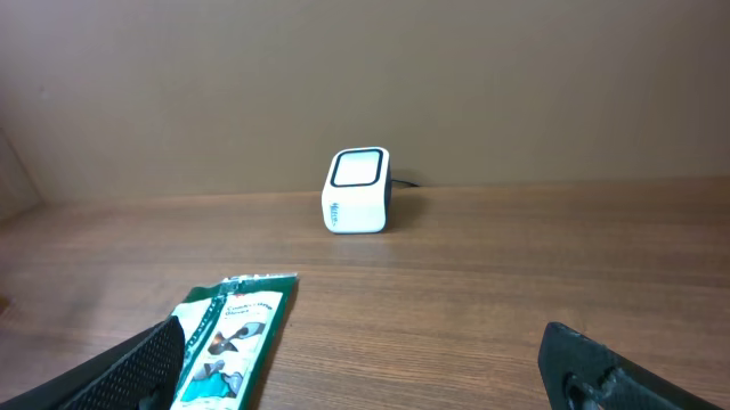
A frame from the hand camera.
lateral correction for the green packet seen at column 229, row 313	Left.
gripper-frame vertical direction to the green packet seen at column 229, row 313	Down.
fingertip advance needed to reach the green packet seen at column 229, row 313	9 inches.
